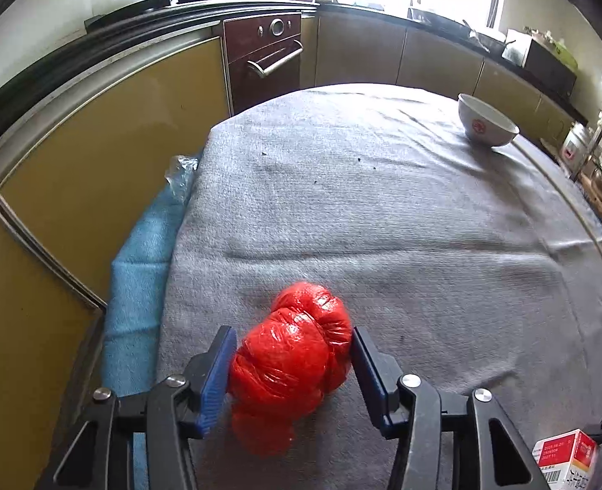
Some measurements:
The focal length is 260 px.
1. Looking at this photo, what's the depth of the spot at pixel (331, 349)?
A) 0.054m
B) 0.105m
B)
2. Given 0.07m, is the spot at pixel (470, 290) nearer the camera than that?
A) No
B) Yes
A)
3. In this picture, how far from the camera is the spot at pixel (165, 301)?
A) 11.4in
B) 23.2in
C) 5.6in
C)
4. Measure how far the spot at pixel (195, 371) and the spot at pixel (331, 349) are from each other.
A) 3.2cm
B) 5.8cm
B)
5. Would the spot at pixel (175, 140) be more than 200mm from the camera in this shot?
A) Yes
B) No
A)
